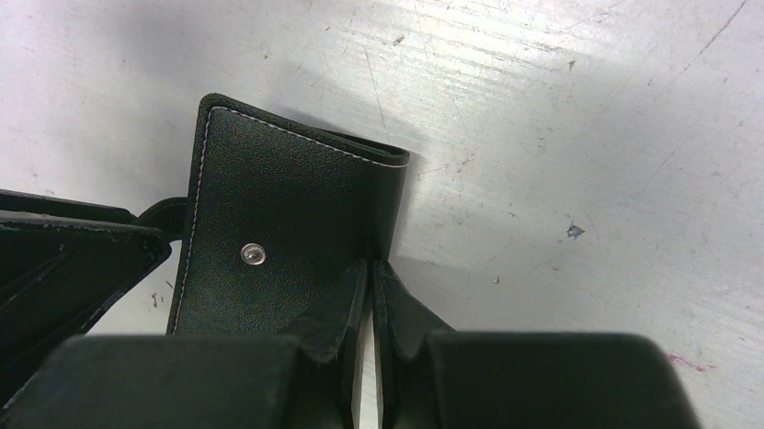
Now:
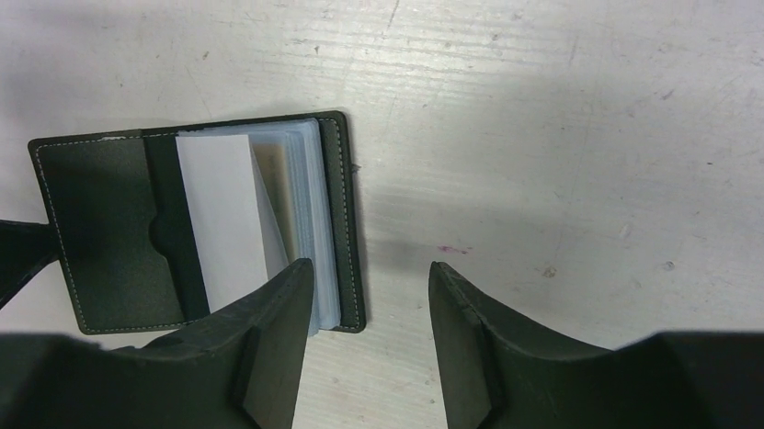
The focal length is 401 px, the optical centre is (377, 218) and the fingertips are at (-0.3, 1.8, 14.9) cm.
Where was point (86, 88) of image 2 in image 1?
[216, 54]
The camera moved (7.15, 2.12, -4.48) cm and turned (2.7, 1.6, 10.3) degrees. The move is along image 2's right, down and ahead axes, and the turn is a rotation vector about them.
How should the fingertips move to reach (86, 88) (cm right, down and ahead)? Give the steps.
Match in image 1: (216, 54)
Lens distortion: small
Without the rotation = (216, 54) rotated by (-2.7, -1.6, -10.3) degrees = (181, 106)
Disparity in x = 181 - 86 = 95 px
Pixels from centre = 181 - 377 = -196 px
Depth = (focal length * move right - pixels from centre * move ahead) / disparity = (401 * 7.15 - (-196) * (-4.48)) / 95 = (2867.15 - 878.08) / 95 = 1989.07 / 95 = 20.9 cm
Right of the camera ~ -15.4 cm
Down from the camera ~ -6.9 cm
From the fingertips = (right, down, depth) - fingertips = (-15.4, -6.9, 20.9) - (-0.3, 1.8, 14.9) = (-15.1, -8.7, 6.0) cm
Between the fingers? no
